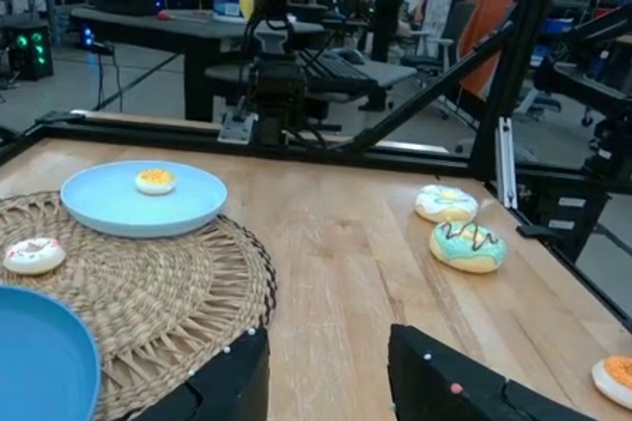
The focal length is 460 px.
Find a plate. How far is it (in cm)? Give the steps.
Pixel: (120, 211)
Edges: (62, 199), (225, 199)
Size in pixels = 225 - 62 = 163 px
True size ≈ 17.8 cm
Distance from the camera = focal length · true size / size in pixels = 460 · 17.8 / 163 = 50.2 cm
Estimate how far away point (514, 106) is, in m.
0.71
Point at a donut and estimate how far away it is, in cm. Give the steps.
Pixel: (468, 247)
Edges: (434, 230), (500, 263)
Size in pixels = √((500 - 434)² + (263 - 230)²) = 74 px
True size ≈ 7.8 cm
Distance from the camera = focal length · true size / size in pixels = 460 · 7.8 / 74 = 48.5 cm
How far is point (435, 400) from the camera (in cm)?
7.9
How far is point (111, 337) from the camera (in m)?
0.34
